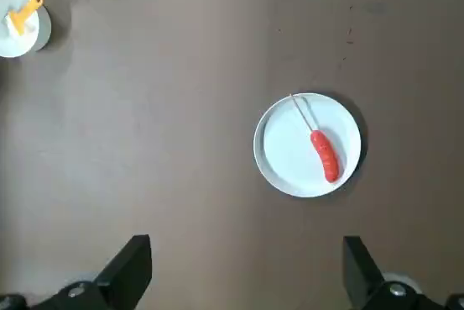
Operator: Operator question: is the small red sausage at pixel column 320, row 142 to the gripper's left in this view? Yes or no?
Robot: no
Operator: Distance the end effector must still advance to draw even with the white plate at pixel column 287, row 159, in inches?
Robot: 16.5 inches
Operator: Can you confirm the jaws are lined up with the white plate at pixel column 287, row 159 to within 1 inch? Yes or no?
Robot: no
Operator: Depth reading at the small red sausage at pixel column 320, row 142, in inches?
Robot: 21.4 inches
